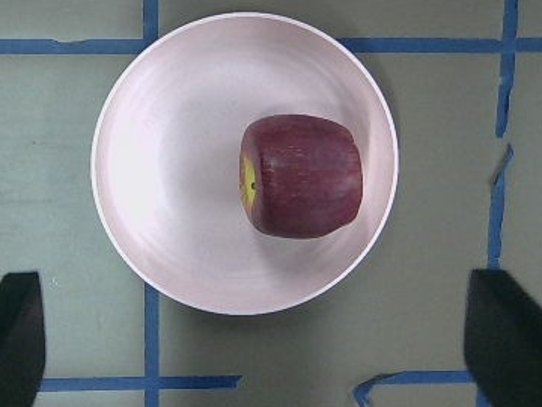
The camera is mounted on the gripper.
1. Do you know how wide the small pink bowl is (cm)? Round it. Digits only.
19
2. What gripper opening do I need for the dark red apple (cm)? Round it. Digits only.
7
